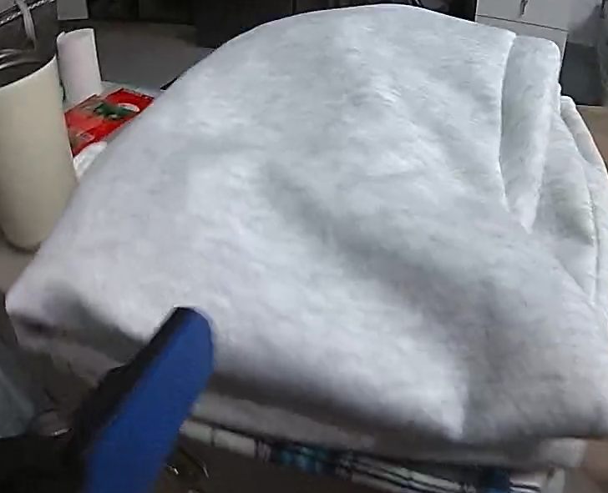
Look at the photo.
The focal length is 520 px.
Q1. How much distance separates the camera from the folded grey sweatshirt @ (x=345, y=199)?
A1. 17.1 cm from the camera.

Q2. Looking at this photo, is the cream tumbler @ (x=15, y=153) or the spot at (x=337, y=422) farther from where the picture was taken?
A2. The cream tumbler @ (x=15, y=153) sits farther back.

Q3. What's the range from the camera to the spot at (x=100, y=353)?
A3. Roughly 18.3 cm.

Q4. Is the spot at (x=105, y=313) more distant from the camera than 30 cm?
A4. no

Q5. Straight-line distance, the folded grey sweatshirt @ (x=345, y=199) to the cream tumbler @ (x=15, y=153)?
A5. I get 19.3 cm.

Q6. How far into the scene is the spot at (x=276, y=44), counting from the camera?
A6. Depth: 26.0 cm.

